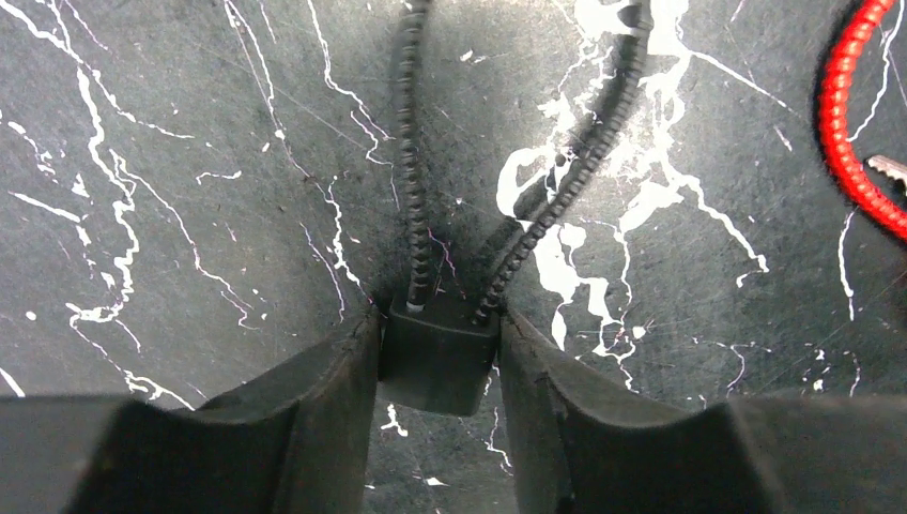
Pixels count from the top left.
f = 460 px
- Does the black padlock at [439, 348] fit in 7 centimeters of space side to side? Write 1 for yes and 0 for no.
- 1
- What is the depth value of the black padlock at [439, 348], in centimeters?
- It's roughly 14 centimeters from the lens.
